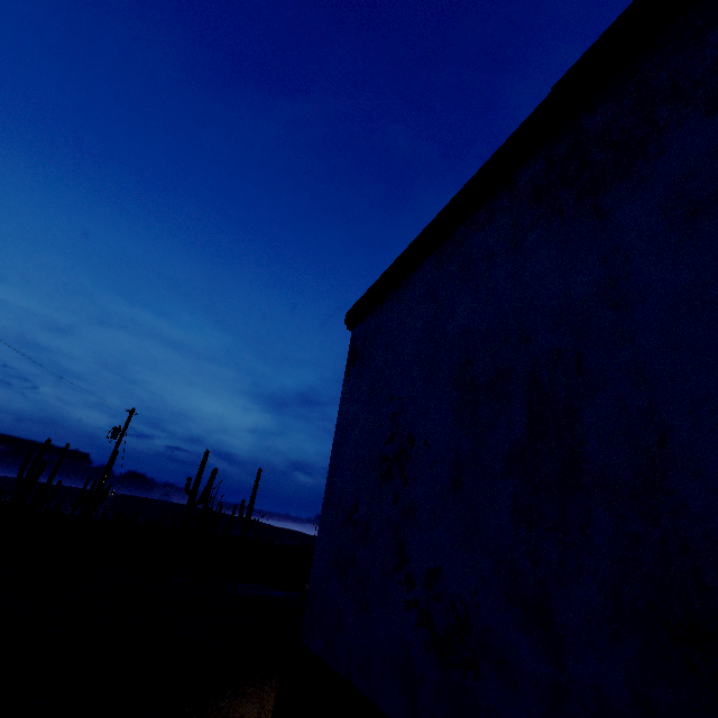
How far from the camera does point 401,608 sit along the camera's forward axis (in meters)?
2.07

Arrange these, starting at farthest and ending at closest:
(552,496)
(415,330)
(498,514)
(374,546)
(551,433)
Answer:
1. (415,330)
2. (374,546)
3. (498,514)
4. (551,433)
5. (552,496)

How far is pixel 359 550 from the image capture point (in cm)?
268

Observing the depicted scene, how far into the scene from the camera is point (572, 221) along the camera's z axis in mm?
1856

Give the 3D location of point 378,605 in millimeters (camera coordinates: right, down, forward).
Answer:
(124, 1554, 2266)

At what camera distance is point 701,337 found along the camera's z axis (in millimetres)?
1194

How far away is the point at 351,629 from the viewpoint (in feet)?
8.01

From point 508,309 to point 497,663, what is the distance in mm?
1673

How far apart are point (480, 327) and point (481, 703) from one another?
5.93 ft

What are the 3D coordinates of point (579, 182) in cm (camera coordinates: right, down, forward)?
(117, -94, 190)

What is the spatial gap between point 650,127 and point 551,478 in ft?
5.37

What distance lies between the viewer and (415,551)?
212 cm

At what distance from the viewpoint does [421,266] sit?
331 centimetres

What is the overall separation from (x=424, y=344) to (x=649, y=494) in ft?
5.78

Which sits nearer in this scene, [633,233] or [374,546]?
[633,233]

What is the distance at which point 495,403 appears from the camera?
76.0 inches

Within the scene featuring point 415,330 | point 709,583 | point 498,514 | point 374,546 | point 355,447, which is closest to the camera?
point 709,583

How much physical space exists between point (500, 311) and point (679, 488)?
4.04ft

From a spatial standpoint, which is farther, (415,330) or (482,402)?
(415,330)

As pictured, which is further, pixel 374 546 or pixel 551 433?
pixel 374 546

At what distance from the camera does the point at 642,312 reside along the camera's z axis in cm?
139

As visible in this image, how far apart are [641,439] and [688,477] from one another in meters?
0.17

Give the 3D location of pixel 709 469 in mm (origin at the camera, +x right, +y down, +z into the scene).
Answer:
(1045, 329, 1070)
